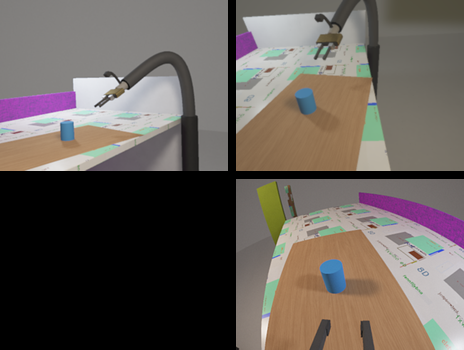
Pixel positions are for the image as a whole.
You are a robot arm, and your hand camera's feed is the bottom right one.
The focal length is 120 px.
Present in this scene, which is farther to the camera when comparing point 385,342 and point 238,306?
point 238,306

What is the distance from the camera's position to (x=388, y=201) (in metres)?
0.905

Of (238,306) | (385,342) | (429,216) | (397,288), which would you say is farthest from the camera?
(238,306)

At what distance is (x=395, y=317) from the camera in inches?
9.61

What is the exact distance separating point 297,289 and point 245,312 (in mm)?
1869

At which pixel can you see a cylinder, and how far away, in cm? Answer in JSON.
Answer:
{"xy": [333, 276], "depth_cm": 28.2}

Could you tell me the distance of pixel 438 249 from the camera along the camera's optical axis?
1.475ft

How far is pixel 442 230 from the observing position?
54.1 centimetres

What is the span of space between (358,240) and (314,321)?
1.297 ft

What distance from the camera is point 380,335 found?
21.6cm

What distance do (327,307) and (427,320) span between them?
0.241 metres

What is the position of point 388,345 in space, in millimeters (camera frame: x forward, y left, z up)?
(195, -73, -156)

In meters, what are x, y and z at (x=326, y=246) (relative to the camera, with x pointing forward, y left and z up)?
(0.533, 0.101, 0.077)

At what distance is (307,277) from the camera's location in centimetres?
38.5

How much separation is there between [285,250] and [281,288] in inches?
11.22

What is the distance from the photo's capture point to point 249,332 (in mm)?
1067

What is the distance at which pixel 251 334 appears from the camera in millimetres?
1058

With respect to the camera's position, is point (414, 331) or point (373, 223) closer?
point (414, 331)
